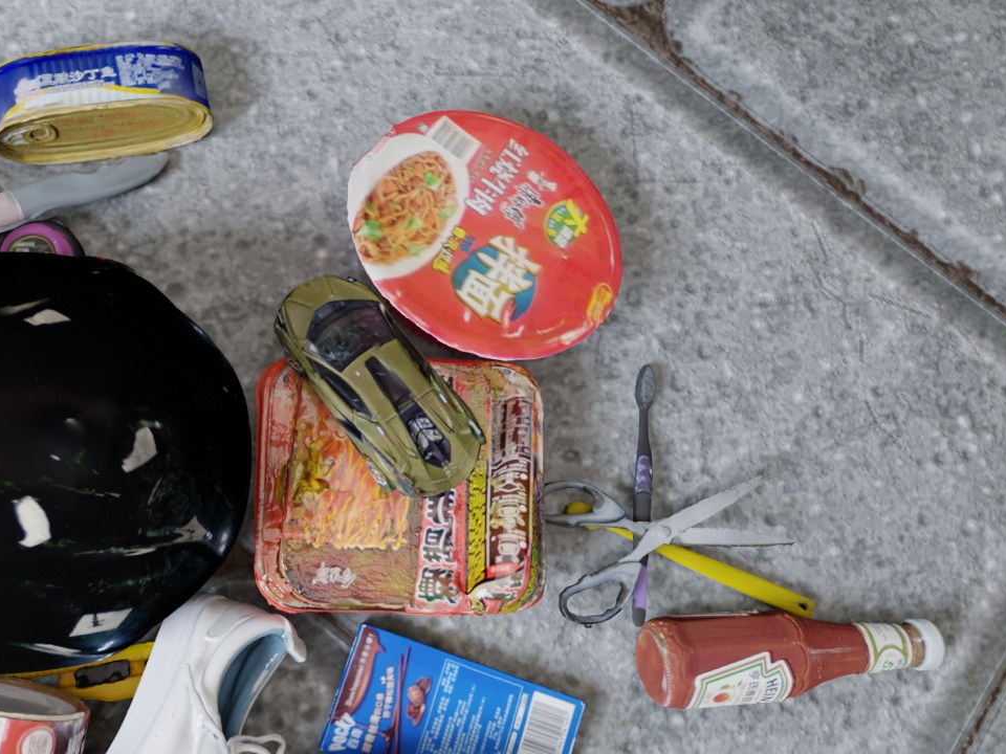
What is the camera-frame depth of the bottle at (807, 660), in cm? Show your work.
Edges: (635, 662), (944, 644)
True size across the line of sight ~ 20.9 cm
Apparent size = sqrt((944 - 635)**2 + (662 - 644)**2) = 310 px
Focal length ~ 960 px
Depth = focal length * true size / apparent size = 960 * 20.9 / 310 = 64.7 cm
